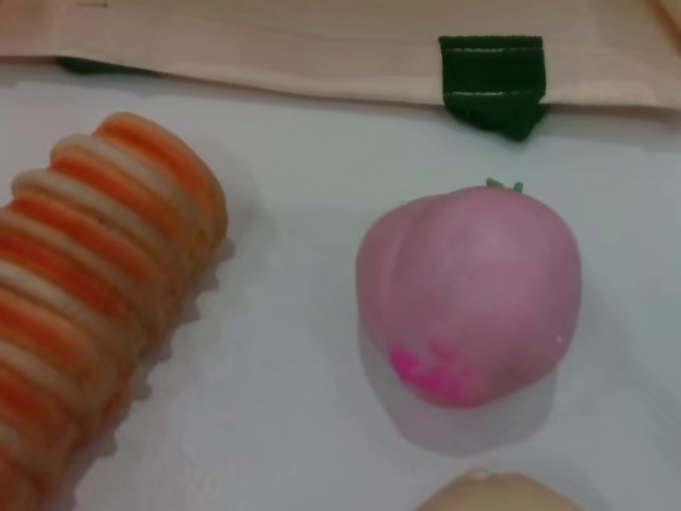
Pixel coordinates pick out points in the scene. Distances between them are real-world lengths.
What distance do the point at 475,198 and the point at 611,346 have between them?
0.08m

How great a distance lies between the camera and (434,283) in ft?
0.57

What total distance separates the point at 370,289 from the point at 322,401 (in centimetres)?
4.2

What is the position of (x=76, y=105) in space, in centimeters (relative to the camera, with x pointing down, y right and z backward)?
(-5.4, -9.4, -26.3)

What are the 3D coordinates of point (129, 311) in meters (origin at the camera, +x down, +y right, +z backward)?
(0.015, -0.057, -0.196)

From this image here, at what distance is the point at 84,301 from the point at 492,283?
10.2cm

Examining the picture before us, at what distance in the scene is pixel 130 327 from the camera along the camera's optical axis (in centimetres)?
19.6

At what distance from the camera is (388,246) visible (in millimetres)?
189

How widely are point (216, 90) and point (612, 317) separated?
6.28 inches

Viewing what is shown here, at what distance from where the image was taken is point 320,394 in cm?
21.3

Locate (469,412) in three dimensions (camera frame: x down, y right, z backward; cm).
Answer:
(4.6, 3.8, -21.3)

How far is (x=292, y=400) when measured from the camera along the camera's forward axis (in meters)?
0.21

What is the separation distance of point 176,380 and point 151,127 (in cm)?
7.5

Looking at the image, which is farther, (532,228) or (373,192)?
(373,192)

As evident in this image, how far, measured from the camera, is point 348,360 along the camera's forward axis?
0.22 m

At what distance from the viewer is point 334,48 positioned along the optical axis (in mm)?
279

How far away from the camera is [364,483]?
200 millimetres

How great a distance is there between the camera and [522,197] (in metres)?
0.18

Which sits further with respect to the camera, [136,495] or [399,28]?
[399,28]

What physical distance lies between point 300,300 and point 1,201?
0.341ft

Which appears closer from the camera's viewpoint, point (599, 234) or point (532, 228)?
point (532, 228)
